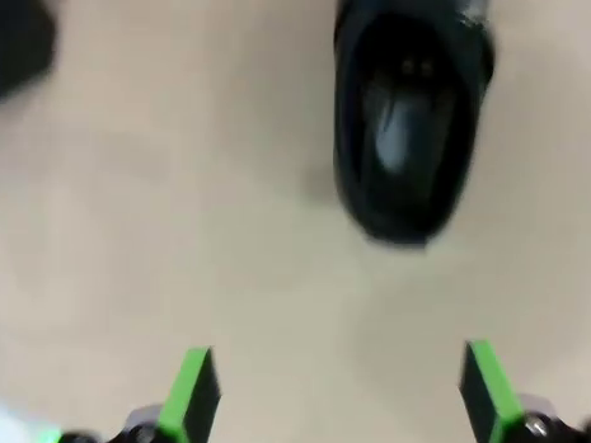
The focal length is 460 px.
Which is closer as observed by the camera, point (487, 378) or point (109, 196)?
point (487, 378)

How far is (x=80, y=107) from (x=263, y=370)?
254 mm

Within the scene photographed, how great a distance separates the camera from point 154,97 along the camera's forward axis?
30.8 cm

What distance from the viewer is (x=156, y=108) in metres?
0.311

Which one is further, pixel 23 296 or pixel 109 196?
pixel 23 296

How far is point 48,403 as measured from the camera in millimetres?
436

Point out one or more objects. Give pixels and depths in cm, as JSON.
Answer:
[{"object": "shoe", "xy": [409, 125], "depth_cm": 20.2}]

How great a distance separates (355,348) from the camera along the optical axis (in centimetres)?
34.6

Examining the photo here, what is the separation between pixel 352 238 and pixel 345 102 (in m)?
0.130

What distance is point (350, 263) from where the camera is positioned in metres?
0.324

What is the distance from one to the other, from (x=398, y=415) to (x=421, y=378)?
4.4 centimetres

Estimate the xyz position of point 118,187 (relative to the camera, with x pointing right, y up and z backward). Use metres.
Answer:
(-0.135, 0.026, -0.335)

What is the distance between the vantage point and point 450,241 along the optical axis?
306 mm

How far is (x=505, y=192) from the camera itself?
289mm

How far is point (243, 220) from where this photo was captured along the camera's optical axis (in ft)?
1.071

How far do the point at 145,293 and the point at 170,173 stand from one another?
0.347ft

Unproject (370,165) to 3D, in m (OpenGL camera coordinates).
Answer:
(0.035, 0.026, -0.213)

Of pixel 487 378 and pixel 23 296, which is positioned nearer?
pixel 487 378
